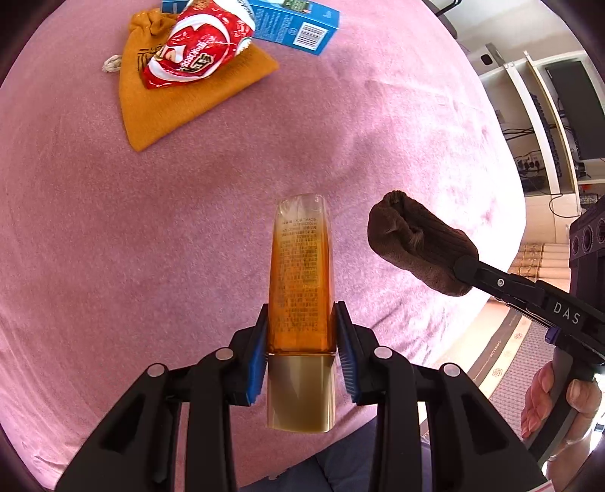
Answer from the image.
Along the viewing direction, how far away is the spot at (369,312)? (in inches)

approx. 7.6 inches

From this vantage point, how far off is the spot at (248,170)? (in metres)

approx. 0.150 metres

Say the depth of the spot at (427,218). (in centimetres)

approx. 13.1 centimetres

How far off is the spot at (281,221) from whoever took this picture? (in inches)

approx. 4.8 inches

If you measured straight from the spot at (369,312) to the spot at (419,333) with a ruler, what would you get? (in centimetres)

approx. 8.2 centimetres

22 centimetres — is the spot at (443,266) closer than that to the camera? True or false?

true

